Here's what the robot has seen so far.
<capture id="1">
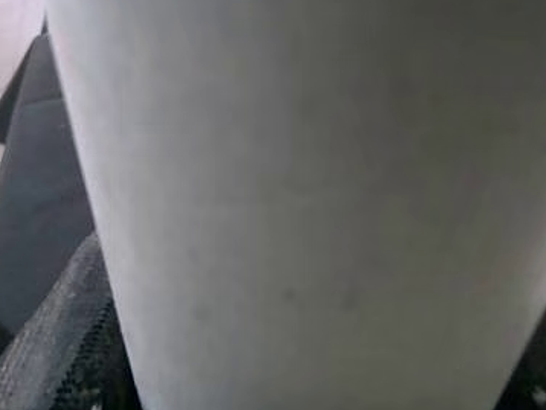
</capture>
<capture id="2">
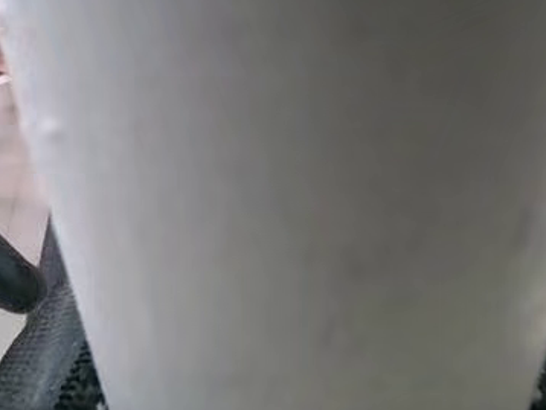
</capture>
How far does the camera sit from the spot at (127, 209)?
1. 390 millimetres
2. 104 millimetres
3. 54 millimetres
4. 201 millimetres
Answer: 3
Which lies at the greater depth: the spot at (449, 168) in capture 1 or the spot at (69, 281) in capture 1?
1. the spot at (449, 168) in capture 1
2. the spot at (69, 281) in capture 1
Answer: 2
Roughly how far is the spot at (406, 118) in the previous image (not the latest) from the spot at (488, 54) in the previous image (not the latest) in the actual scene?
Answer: 7 millimetres
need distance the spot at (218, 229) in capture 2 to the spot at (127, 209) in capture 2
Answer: 8 millimetres
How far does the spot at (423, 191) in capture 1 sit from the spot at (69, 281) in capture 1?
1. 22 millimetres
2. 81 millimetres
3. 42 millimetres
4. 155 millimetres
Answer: 3
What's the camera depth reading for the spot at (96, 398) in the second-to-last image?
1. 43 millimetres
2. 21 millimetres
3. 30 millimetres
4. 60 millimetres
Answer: 4
